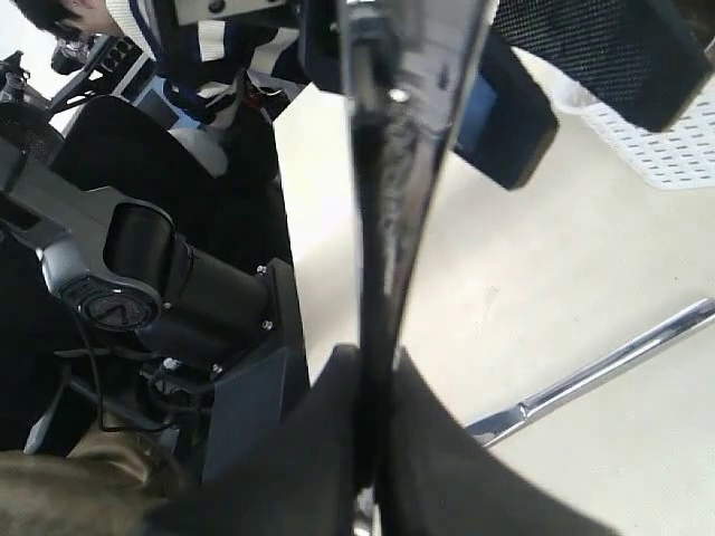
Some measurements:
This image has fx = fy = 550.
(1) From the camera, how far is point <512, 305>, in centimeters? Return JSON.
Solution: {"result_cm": 35.1}
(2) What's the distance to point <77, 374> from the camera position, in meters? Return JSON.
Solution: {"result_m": 1.352}
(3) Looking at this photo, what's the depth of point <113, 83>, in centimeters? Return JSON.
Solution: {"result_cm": 236.6}
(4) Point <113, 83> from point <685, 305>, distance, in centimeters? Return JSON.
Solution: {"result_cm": 251.3}
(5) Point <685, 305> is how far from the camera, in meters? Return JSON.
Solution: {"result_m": 0.279}
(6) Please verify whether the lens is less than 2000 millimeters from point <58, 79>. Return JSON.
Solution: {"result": false}
